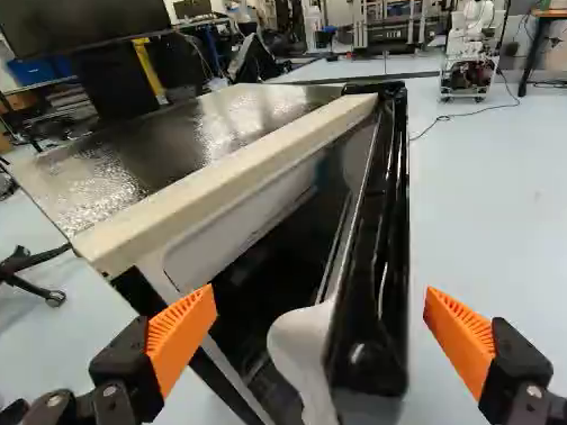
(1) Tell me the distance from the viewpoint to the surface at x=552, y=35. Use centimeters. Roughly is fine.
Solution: 256 centimeters
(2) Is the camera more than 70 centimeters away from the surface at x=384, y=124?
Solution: no
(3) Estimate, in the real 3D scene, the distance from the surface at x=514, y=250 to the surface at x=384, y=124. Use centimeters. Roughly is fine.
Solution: 114 centimeters
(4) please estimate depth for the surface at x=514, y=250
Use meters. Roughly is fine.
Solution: 1.05 meters
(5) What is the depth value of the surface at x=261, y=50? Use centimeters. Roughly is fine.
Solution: 502 centimeters
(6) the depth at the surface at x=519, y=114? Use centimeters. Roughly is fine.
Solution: 227 centimeters
